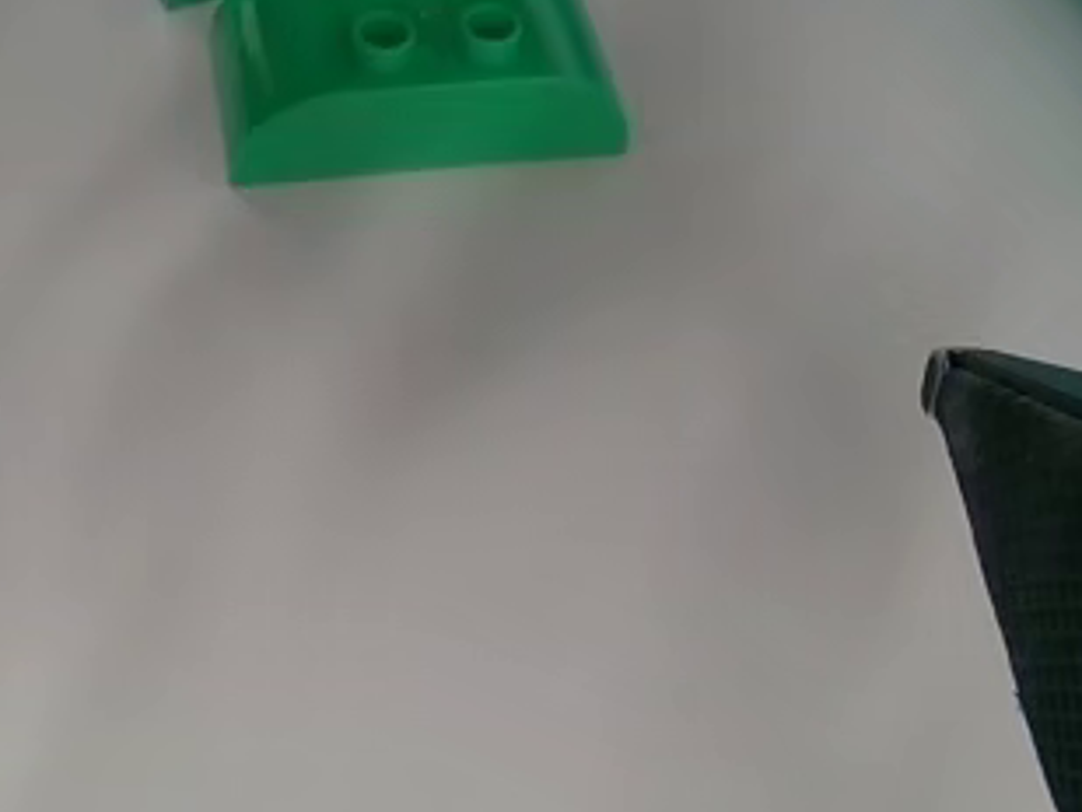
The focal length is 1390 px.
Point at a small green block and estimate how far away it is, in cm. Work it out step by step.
Position in the image: (369, 57)
Opposite edges: (219, 70), (592, 39)
Span in pixels = √((592 − 219)² + (70 − 39)²) = 374 px
True span ≈ 5.7 cm
Depth = focal length × true span ÷ span in pixels = 1390 × 5.7 ÷ 374 = 21.2 cm
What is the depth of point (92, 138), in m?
0.217
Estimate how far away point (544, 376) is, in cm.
20.1
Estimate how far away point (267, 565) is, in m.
0.180
